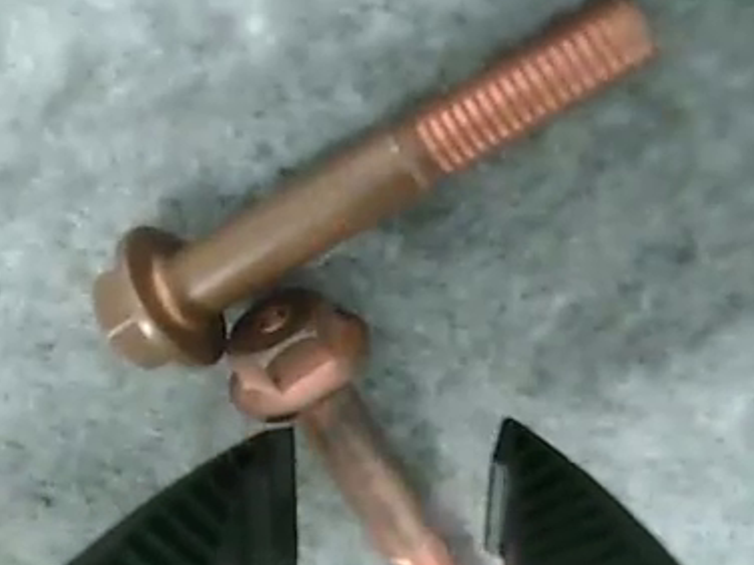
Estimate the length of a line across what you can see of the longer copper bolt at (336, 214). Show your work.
Actual span ≈ 7.3 cm
Opposite edges: (105, 329), (649, 59)
Span in pixels = √((649 - 105)² + (329 - 59)²) = 607 px
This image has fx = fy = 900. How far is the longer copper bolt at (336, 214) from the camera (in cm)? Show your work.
Distance from the camera = focal length × actual span / span in pixels = 900 × 7.3 / 607 = 10.8 cm
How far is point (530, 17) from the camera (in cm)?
10.5
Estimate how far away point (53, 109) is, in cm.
11.9
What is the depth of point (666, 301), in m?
0.123
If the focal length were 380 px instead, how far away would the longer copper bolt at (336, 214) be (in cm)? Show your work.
Distance from the camera = focal length × actual span / span in pixels = 380 × 7.3 / 607 = 4.6 cm
